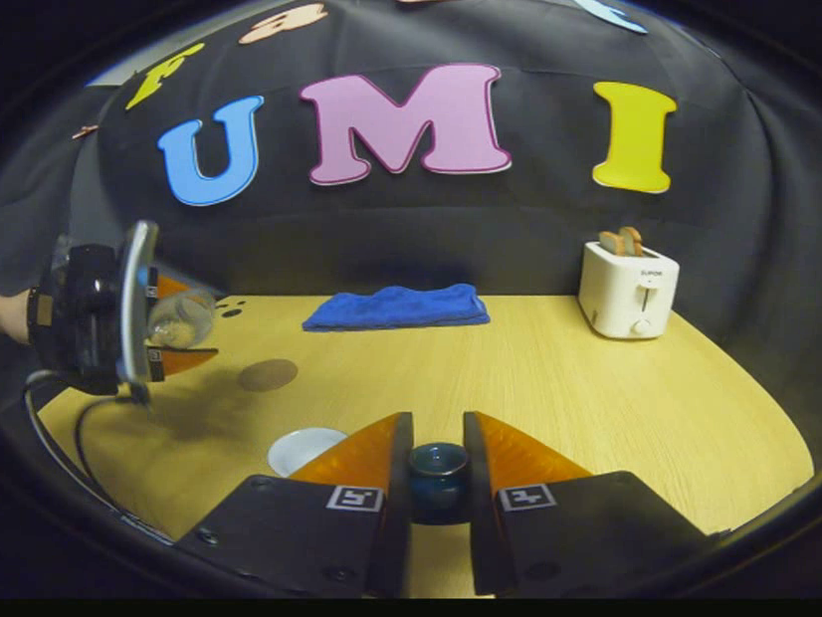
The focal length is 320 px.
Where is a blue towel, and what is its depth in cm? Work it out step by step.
Pixel: (396, 308)
Edge pixels: (316, 311), (483, 303)
Size in the image = √((483 − 316)² + (311 − 303)²) = 167 px
Real size ≈ 34.2 cm
Depth = focal length × real size ÷ size in the image = 320 × 34.2 ÷ 167 = 65.5 cm
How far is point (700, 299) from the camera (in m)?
0.615
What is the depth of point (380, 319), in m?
0.591
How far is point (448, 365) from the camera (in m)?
0.464
